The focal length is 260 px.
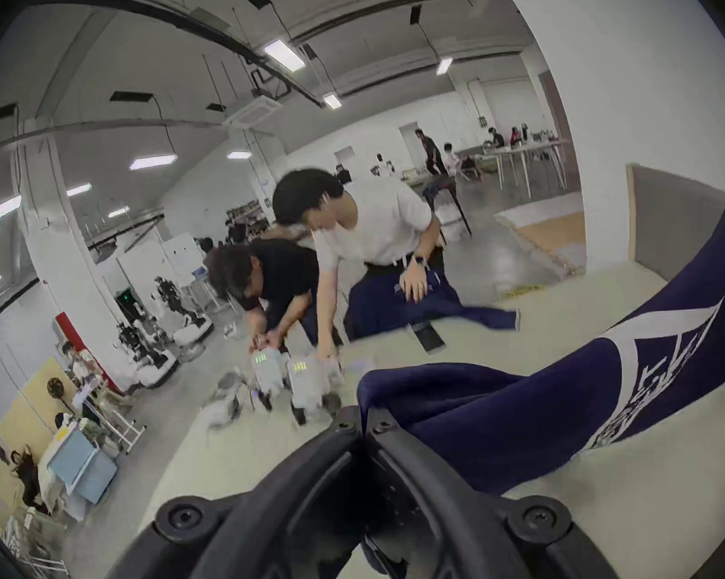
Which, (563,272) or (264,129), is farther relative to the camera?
(264,129)

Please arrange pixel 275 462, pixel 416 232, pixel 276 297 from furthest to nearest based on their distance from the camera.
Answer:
1. pixel 276 297
2. pixel 416 232
3. pixel 275 462

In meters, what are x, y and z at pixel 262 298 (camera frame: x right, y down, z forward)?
(-0.491, 0.040, 1.206)

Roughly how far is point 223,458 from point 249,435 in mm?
125

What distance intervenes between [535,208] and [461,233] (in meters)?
1.109

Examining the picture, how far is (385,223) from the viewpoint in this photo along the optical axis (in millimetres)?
976

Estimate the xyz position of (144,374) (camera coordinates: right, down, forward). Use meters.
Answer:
(-2.884, 1.066, 2.478)

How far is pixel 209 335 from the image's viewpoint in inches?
132.00

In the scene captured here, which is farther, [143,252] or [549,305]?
[143,252]

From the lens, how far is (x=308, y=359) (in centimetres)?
68.4

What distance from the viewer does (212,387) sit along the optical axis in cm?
206.8

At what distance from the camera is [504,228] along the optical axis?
2.606 m

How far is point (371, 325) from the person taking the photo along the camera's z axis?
103.6 centimetres

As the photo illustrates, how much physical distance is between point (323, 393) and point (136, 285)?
4729 millimetres

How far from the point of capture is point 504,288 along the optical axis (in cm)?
172.4

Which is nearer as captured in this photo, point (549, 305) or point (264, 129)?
point (549, 305)

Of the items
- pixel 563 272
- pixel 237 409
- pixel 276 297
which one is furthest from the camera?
pixel 563 272

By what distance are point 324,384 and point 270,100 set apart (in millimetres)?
5517

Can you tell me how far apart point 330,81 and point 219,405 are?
8.913m

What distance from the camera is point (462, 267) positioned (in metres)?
2.294

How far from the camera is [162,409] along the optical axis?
205.1 centimetres

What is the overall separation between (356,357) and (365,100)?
27.428ft

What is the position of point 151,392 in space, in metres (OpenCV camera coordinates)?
(-2.813, 1.323, 2.488)
